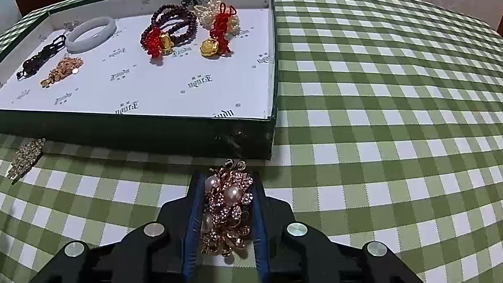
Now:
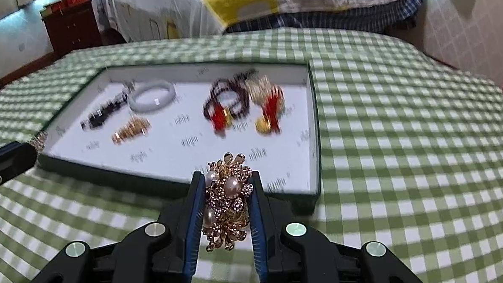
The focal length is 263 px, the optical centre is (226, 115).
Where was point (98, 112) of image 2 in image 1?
[31, 58]
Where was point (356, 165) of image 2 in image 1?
[333, 92]
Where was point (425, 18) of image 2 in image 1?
out of view
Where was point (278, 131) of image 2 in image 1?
[227, 54]
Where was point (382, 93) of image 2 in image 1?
[363, 18]
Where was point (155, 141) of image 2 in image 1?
[85, 78]
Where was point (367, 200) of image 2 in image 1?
[351, 139]
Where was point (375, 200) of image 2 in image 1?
[363, 138]
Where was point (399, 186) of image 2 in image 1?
[393, 120]
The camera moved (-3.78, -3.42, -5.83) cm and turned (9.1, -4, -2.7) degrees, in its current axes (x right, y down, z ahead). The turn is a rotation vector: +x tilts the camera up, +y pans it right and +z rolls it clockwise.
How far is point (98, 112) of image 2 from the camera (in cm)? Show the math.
Match in image 1: (31, 58)
Lens distortion: too large to triangulate
Depth by eye ≈ 33.3 cm
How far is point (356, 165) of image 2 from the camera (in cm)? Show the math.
Match in image 1: (333, 92)
Lens distortion: too large to triangulate
Depth by eye ≈ 23.5 cm
